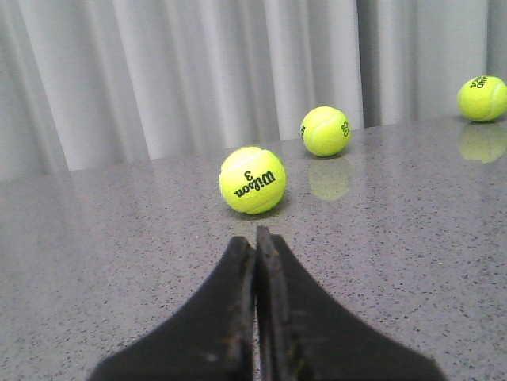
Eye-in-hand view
width (the ball at (252, 178)) (millimeters): 66
